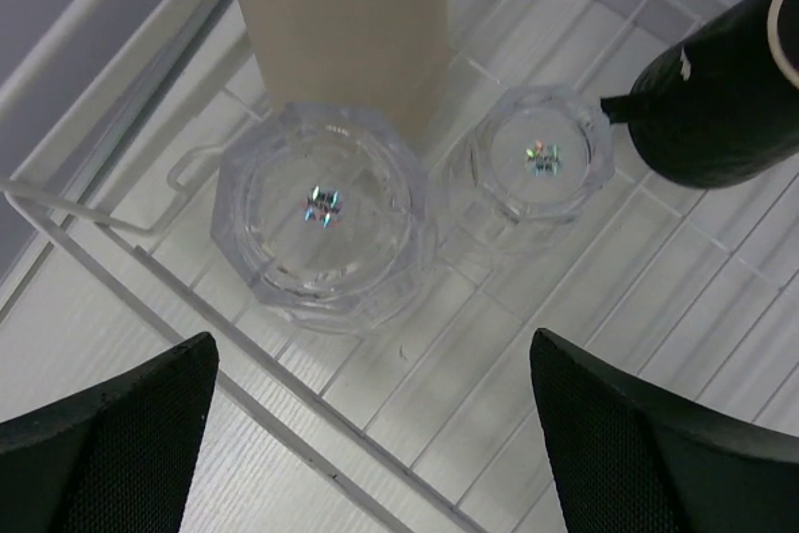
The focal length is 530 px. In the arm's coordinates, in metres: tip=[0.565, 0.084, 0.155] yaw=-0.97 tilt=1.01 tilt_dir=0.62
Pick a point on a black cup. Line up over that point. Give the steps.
Black cup: pixel (725, 85)
Spot straight below the gripper: (378, 342)
Offset right in the image ~ 0.126 m
Offset up in the image ~ 0.090 m
Image right, in the arm's axes = (cos(yaw), sin(yaw)) = (cos(-0.97), sin(-0.97)) = (0.565, -0.825)
Image up, in the arm's axes = (-sin(yaw), cos(yaw)) = (0.825, 0.565)
Move = offset right * image right + offset up * image up = 0.126 * (0.565, -0.825) + 0.090 * (0.825, 0.565) = (0.145, -0.053) m
Goal = tip + move = (0.565, 0.084) + (0.145, -0.053) = (0.710, 0.031) m
Distance to move = sqrt(0.145**2 + (-0.053)**2) = 0.154 m
Lined up already (within 0.02 m)? 0.154 >= 0.02, so no
